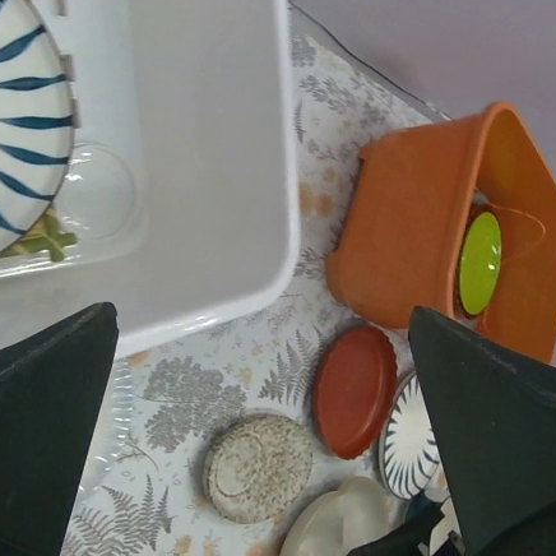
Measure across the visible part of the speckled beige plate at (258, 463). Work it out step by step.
Physical size ≈ 11.7 cm
Opposite edges: (258, 416), (258, 520)
Size in pixels = 520 - 416 = 104 px
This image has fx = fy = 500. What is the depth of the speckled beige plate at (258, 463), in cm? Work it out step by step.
Distance = focal length · physical size / size in pixels = 500 · 11.7 / 104 = 56.2 cm
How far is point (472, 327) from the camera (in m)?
0.76
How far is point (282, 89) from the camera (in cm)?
29.9
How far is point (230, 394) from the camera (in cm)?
51.2
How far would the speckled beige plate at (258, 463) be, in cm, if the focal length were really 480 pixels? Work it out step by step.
Distance = focal length · physical size / size in pixels = 480 · 11.7 / 104 = 54.0 cm
